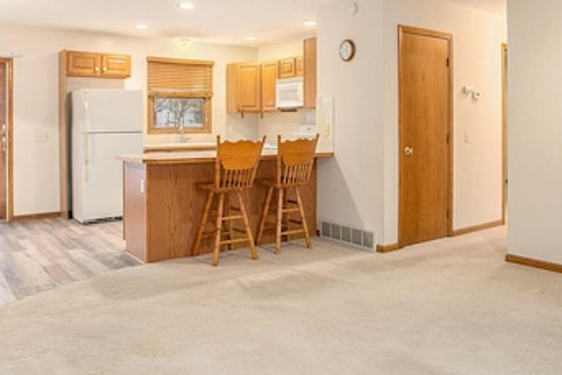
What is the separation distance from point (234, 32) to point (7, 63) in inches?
111

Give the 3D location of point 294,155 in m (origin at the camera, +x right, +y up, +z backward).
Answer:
(0.13, 0.30, -4.92)

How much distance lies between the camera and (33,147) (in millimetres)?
6918

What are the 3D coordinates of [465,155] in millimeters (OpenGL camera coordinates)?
(1949, 346, -5621)

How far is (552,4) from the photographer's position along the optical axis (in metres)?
4.05

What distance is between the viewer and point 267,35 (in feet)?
24.1

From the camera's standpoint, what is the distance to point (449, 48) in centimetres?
535

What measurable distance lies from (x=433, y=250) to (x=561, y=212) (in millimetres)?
1192

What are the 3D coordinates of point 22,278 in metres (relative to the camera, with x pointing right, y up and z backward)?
(-1.98, -0.68, -4.35)

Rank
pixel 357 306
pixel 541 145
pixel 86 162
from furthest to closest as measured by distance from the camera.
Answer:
pixel 86 162
pixel 541 145
pixel 357 306

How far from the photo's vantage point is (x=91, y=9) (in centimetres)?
568

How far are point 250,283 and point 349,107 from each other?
2.09 metres

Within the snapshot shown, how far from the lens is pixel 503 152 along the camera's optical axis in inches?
240

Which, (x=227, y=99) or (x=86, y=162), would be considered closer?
(x=86, y=162)

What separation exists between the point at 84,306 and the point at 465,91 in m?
4.11

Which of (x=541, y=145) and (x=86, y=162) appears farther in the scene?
(x=86, y=162)

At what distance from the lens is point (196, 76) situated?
8.00 m

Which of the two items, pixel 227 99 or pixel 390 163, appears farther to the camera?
pixel 227 99

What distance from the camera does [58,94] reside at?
22.9ft

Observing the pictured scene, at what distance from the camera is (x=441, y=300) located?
3659mm

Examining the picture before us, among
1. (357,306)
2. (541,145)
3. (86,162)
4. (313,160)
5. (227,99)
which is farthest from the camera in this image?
(227,99)

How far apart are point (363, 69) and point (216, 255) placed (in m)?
2.18

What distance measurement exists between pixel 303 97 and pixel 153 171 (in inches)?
108
